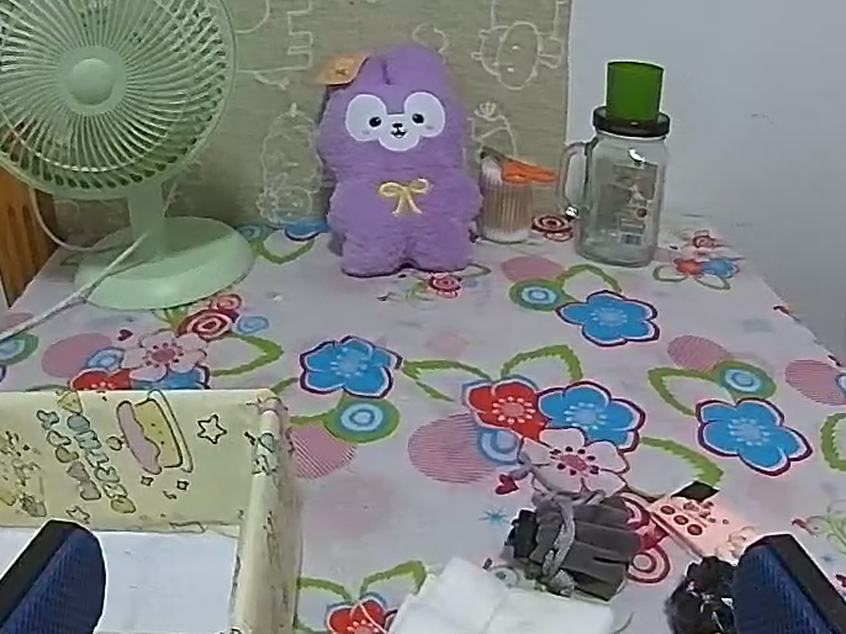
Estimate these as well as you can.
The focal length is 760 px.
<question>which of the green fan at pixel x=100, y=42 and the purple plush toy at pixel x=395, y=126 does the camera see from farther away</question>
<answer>the purple plush toy</answer>
